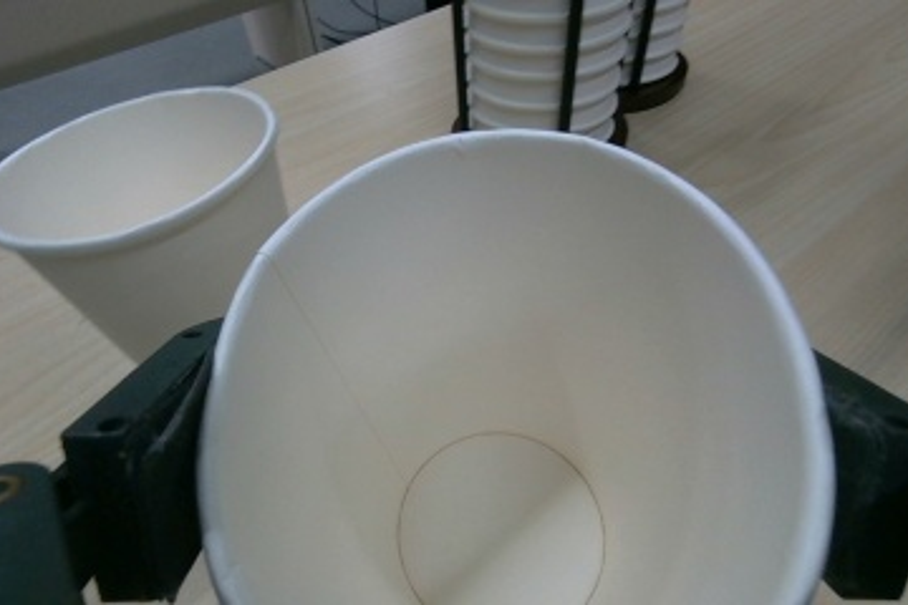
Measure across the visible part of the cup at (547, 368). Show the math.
Actual size ~ 7.3 cm
Edge pixels: (215, 368), (815, 368)
Apparent size = 815 - 215 = 600 px
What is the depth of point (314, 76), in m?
0.429
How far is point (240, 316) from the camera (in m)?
0.075
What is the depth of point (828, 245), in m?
0.256
